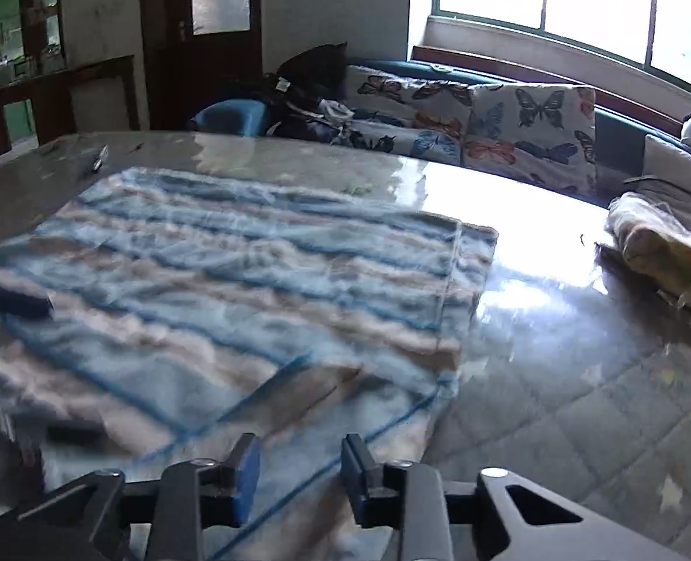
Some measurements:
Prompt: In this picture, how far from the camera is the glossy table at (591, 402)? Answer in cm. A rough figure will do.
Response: 23 cm

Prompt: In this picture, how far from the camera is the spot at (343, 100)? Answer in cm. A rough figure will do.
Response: 185 cm

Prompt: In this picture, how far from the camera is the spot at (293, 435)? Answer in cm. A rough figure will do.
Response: 19 cm

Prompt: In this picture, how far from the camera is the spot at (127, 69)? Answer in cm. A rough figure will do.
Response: 229 cm

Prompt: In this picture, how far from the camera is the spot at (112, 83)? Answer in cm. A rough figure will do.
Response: 238 cm

